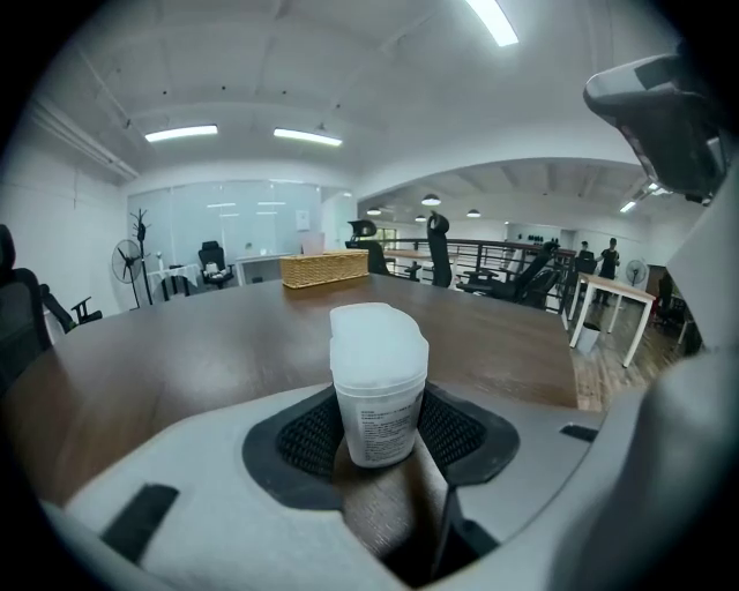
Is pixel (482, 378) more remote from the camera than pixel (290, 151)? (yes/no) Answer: no
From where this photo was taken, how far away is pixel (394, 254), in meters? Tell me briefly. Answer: Approximately 2.23m.
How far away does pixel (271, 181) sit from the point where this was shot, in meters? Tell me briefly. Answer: I'd estimate 3.04m.
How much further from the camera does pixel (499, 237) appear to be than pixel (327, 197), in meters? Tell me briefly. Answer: 1.69m more distance.
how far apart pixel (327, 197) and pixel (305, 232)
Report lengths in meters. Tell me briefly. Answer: Roughly 1.15m.
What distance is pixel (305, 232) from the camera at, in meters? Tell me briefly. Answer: Estimated at 3.80m.
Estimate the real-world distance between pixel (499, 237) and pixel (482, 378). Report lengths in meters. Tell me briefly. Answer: Approximately 7.65m.
